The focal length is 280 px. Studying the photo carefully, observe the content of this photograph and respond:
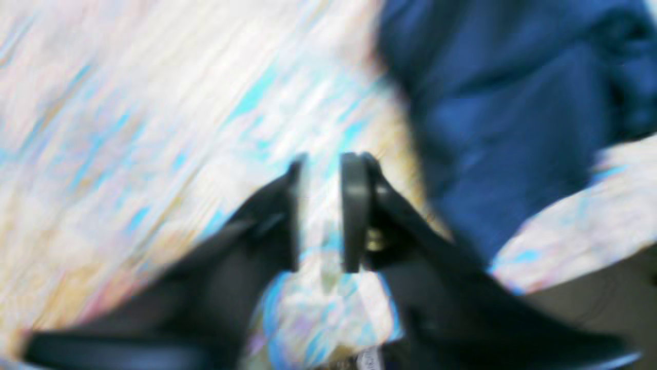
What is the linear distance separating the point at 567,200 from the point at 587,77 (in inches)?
4.10

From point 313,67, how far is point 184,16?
100mm

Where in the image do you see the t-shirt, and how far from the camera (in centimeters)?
[513,118], 21.7 centimeters

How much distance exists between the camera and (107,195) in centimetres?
17.2

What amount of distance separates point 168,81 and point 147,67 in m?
0.02

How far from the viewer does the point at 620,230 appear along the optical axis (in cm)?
21.2

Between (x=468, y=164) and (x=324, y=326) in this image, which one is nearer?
(x=324, y=326)

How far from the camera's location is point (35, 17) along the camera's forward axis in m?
0.19

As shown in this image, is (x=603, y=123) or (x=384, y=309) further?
(x=603, y=123)

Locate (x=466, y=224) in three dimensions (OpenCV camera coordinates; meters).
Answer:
(0.096, 0.027, 0.201)

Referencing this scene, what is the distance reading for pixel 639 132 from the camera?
0.22 meters

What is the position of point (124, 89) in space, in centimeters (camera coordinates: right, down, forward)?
(-14.0, -6.5, 18.4)

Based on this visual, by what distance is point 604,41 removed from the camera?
0.762 ft

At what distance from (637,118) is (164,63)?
366 millimetres

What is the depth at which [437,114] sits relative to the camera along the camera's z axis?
202 millimetres

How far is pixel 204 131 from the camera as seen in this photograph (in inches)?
7.33

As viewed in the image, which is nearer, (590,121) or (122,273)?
(122,273)

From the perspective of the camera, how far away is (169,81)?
18.9 centimetres
